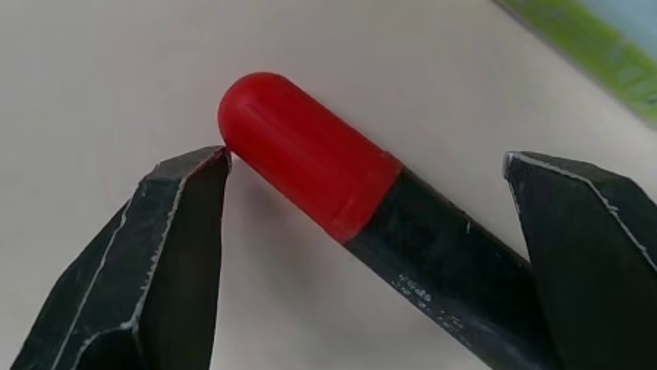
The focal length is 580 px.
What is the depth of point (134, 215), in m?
0.07
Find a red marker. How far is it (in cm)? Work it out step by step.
Pixel: (367, 201)
Endpoints: (388, 281), (451, 203)
Size in pixels = sqrt((451 - 388)^2 + (281 - 203)^2) = 100 px
Physical size ≈ 1.7 cm
Depth = focal length * physical size / size in pixels = 580 * 1.7 / 100 = 9.9 cm
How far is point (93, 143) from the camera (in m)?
0.11
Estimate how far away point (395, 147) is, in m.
0.12
